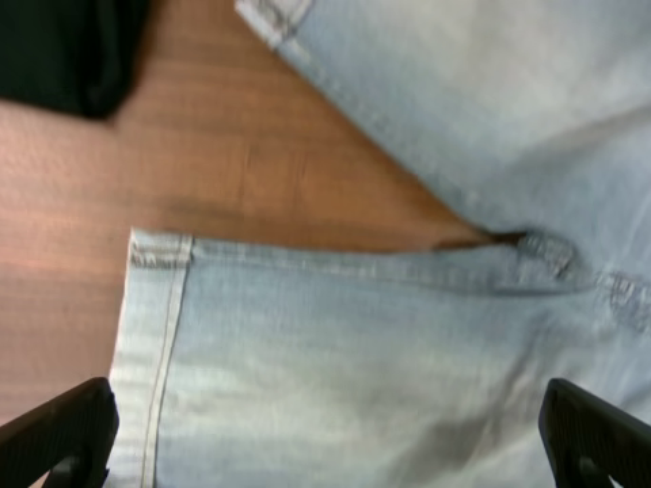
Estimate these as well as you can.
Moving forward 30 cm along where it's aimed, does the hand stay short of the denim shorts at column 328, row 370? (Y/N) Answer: N
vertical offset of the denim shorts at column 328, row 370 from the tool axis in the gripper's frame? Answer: 14.1 cm down
